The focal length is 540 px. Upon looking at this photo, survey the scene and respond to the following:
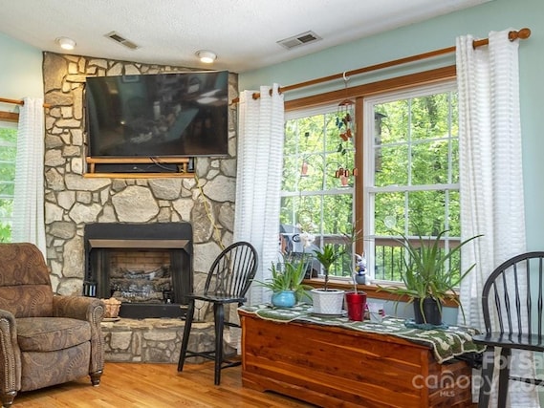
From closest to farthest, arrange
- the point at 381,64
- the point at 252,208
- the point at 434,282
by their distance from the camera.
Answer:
the point at 434,282 → the point at 381,64 → the point at 252,208

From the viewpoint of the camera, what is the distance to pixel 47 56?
4.90m

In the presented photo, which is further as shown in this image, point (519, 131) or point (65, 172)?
point (65, 172)

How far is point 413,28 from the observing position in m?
3.70

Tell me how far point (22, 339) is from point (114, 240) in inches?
58.5

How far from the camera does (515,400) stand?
295cm

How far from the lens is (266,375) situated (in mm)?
3645

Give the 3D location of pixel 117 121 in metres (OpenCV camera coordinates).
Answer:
(-1.39, -0.74, 4.81)

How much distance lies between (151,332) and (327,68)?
8.48 feet

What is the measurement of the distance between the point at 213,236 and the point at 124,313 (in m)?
1.06

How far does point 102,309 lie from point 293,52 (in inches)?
98.9

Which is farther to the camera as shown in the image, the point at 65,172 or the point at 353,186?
the point at 65,172

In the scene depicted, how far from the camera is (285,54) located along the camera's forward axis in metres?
4.50

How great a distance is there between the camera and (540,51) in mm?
3088

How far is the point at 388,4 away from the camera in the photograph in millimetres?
3468

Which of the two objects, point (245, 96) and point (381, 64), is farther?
point (245, 96)

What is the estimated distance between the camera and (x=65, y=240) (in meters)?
4.80

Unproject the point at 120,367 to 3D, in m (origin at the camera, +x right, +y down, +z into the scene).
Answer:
(-1.21, 1.31, 4.29)

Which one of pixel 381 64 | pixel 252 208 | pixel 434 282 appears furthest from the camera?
pixel 252 208

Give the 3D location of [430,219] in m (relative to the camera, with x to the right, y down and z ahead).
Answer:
(1.08, 0.10, 3.64)

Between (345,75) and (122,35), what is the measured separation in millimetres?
1849

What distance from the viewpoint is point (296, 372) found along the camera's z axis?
3.45 metres

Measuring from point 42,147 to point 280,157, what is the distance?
7.00 feet
